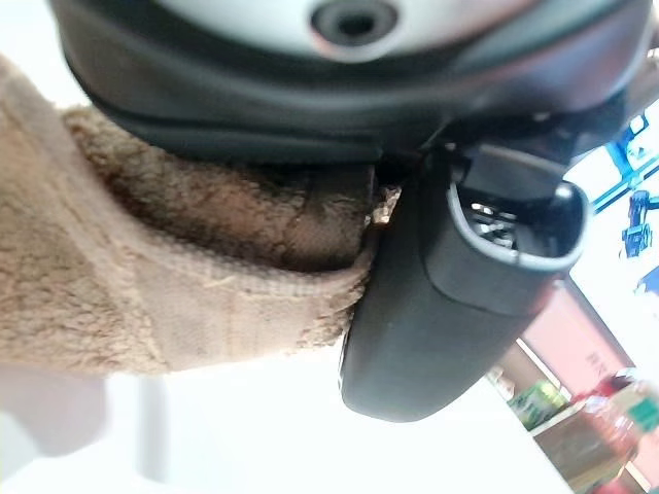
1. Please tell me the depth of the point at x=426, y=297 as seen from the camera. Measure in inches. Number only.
2.6
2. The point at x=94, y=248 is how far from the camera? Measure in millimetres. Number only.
72
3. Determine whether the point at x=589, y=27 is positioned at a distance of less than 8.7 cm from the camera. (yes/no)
yes
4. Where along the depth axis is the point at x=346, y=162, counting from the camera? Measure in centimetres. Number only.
6.7
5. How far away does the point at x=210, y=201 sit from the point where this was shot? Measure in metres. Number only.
0.072
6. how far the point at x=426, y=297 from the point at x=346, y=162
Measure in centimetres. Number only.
3.4
